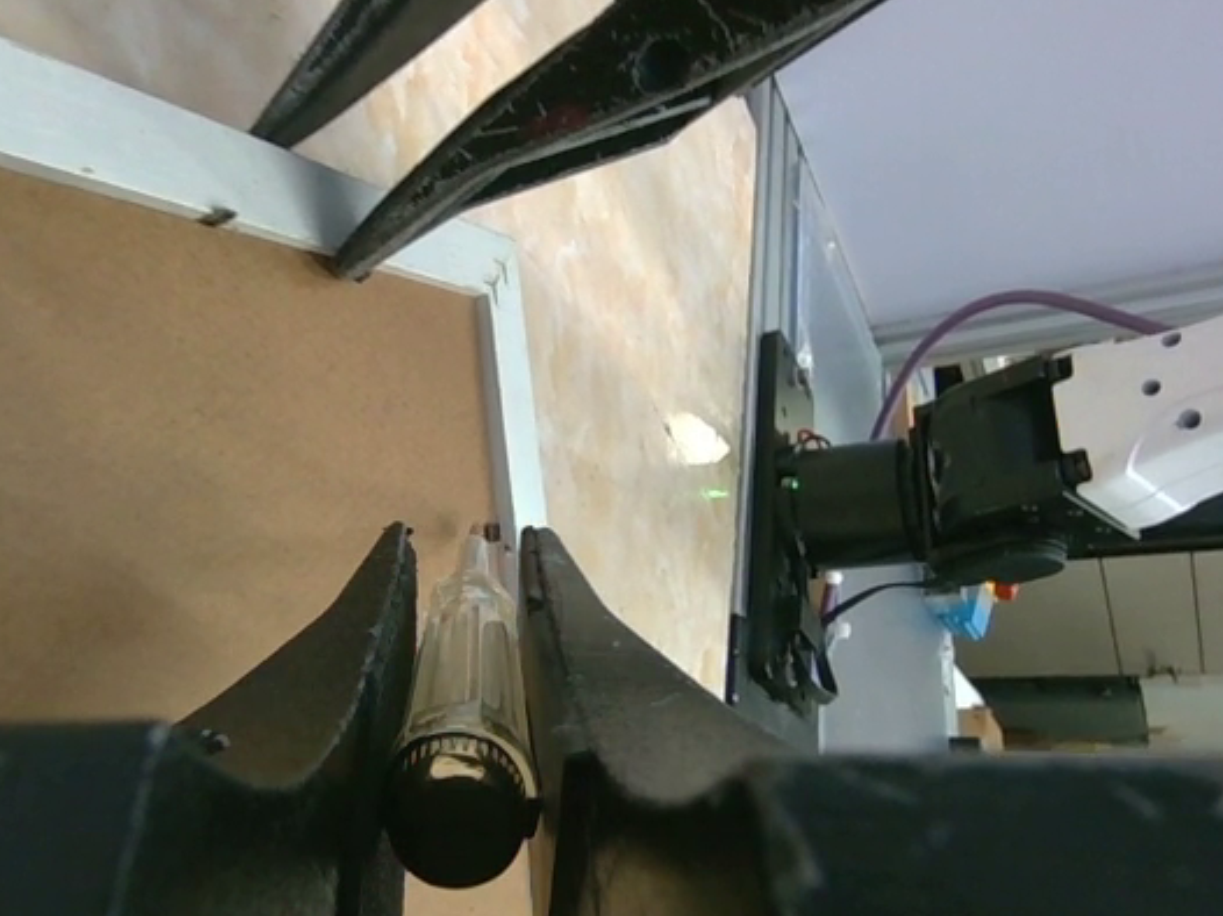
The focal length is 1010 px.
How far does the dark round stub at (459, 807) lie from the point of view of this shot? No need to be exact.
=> 87 mm
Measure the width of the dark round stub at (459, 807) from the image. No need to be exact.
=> 13 mm
